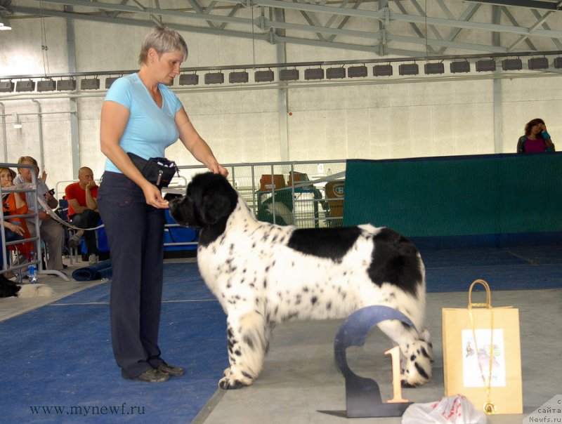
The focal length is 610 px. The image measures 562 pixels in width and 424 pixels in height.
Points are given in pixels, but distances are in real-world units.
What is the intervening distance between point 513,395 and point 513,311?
367mm

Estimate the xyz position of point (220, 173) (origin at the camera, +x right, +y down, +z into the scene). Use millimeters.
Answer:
(-332, -209, 3344)

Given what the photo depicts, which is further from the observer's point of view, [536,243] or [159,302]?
[536,243]

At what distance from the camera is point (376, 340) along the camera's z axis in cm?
414

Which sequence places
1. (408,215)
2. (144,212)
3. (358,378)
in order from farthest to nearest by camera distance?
(408,215), (144,212), (358,378)

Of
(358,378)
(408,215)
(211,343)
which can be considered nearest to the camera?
(358,378)

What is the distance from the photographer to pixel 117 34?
20.2 meters

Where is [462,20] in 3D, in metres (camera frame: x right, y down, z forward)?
(4.94, -5.21, 16.66)

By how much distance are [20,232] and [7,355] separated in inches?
160

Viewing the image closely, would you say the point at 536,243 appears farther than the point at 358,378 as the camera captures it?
Yes

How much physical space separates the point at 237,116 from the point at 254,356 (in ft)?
57.4

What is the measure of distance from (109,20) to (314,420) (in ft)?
63.1

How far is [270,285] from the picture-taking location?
317 cm

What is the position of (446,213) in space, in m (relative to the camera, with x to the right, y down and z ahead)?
(2.49, 0.02, 9.23)

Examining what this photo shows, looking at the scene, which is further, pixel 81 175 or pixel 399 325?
pixel 81 175

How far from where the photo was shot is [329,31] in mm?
18141

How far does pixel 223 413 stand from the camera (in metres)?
2.85

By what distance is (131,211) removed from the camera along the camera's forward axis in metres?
3.32

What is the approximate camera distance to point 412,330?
3076mm

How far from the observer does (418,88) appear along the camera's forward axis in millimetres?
19703

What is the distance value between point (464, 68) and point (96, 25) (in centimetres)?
1191

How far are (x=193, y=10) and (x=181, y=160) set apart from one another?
15.7 ft

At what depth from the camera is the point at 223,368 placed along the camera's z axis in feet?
11.9
